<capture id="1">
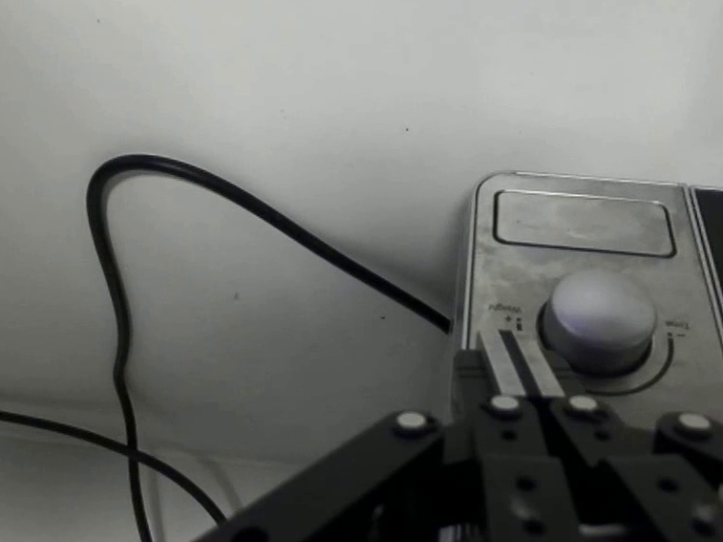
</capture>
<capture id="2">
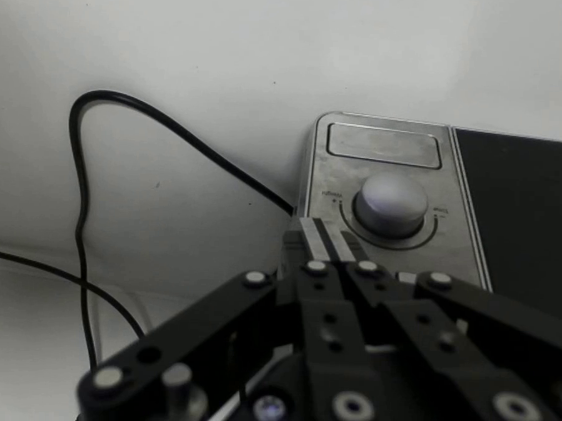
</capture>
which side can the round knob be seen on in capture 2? right
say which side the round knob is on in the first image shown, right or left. right
